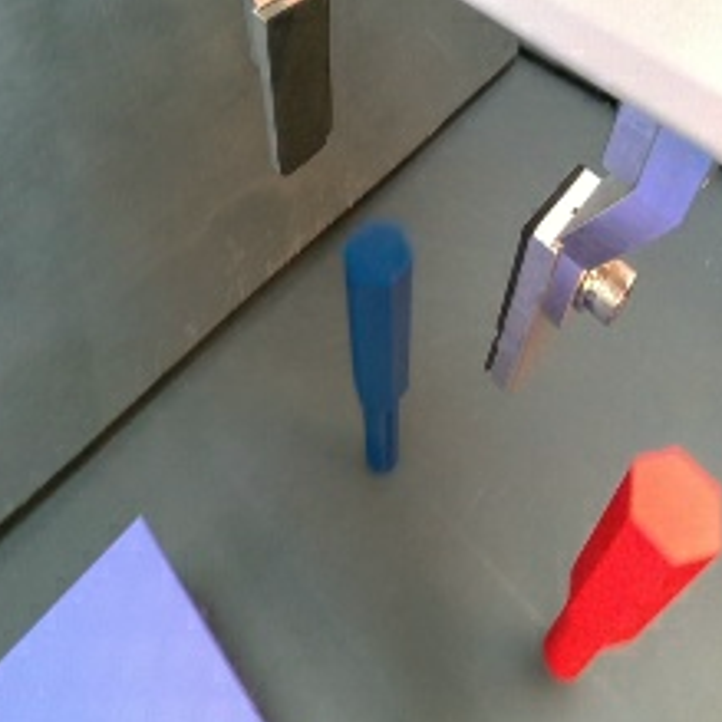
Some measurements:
Camera-to-point (585, 674) range? (in centimeters) Roughly is fine.
Approx. 20 centimetres
Determine whether point (100, 133) is positioned farther from the camera than point (288, 192). Return a boolean.
False
I need to know which of point (74, 509) and point (311, 202) is farther from the camera.
Point (311, 202)
How far into the scene is point (351, 87), counting from the camera? (in centimeters) Roughly is fine.
Approx. 31 centimetres
Range to point (113, 202)? (in centimeters) Roughly is fine.
Approx. 25 centimetres
Could you work out the distance between point (351, 87) and point (288, 192)? (in centimeters) Roughly is fine.
Approx. 7 centimetres
